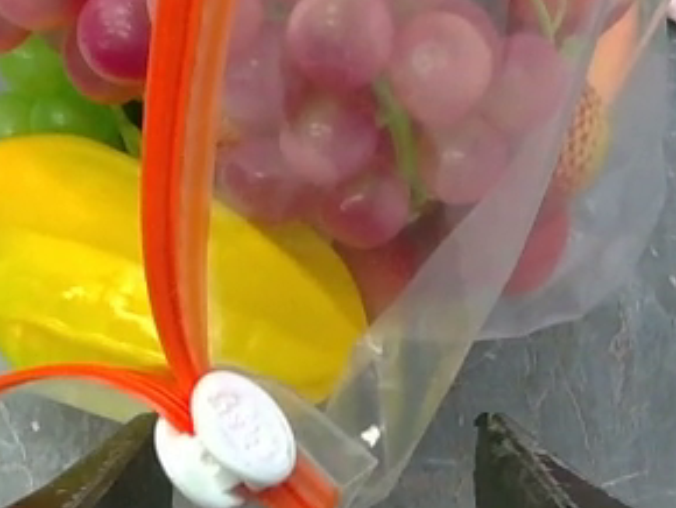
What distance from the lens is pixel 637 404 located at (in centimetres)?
29.4

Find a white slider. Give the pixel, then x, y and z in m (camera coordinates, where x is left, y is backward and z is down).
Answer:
[241,436], at (0.012, -0.114, 0.023)

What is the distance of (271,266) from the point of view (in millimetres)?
181

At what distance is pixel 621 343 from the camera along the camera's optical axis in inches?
11.83

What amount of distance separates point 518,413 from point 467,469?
0.025 meters

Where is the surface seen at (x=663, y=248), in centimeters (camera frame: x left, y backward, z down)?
(-11.2, -31.6, -0.2)

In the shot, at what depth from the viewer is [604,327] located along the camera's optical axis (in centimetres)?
30.1

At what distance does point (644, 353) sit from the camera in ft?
0.987

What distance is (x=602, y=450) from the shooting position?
28.7 cm

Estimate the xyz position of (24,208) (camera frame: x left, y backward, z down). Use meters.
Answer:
(0.063, -0.184, -0.009)

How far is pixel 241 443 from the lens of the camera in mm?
114

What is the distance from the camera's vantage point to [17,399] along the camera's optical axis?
10.13 inches
